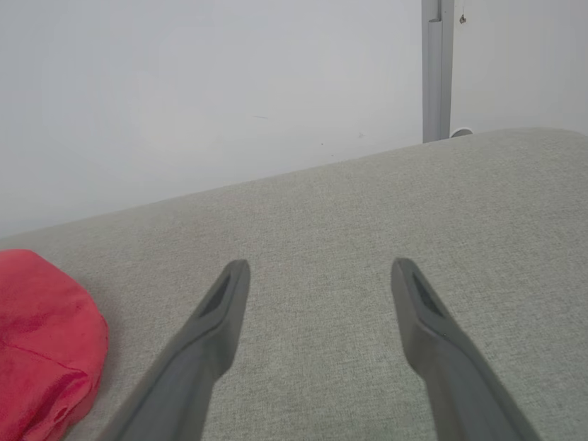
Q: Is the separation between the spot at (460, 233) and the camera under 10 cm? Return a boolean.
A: false
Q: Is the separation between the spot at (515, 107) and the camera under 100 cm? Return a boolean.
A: true
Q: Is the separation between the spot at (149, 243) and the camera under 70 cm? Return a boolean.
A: true
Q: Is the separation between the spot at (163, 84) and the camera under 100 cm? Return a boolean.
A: true
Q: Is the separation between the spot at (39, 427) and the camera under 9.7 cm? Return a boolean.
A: false
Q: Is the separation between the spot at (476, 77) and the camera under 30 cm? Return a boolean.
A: false
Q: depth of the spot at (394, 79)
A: 53.0 cm
